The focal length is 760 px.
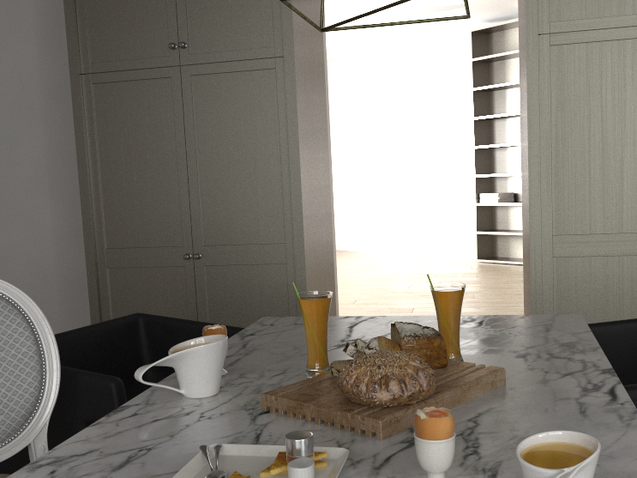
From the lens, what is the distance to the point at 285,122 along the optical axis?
10.8 feet

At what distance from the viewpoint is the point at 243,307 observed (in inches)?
134

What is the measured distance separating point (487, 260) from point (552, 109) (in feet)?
16.6

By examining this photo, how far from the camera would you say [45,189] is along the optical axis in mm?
4151

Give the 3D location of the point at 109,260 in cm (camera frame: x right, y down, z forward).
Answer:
(-97, 10, 353)

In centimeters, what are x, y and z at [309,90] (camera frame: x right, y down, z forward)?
(-4, -67, 347)

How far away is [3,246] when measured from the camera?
4.24 meters

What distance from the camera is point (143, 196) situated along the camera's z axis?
347 cm

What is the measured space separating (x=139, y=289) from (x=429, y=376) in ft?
8.38

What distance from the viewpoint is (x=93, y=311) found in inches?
140

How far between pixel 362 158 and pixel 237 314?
6542 millimetres

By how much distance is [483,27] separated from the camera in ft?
25.5

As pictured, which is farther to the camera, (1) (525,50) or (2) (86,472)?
(1) (525,50)

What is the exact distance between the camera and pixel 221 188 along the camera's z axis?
133 inches

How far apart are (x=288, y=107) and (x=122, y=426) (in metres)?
2.21

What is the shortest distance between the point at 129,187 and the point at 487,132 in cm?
539

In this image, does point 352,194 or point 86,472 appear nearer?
point 86,472

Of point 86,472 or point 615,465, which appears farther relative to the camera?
point 86,472

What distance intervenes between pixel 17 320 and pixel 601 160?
231 centimetres

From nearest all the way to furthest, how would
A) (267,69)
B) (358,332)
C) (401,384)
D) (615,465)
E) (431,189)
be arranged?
(615,465), (401,384), (358,332), (267,69), (431,189)

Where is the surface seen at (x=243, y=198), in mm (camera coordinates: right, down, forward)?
(-333, -177, 3366)

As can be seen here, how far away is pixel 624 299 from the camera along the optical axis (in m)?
3.04

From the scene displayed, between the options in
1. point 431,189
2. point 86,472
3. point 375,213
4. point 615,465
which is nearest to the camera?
point 615,465
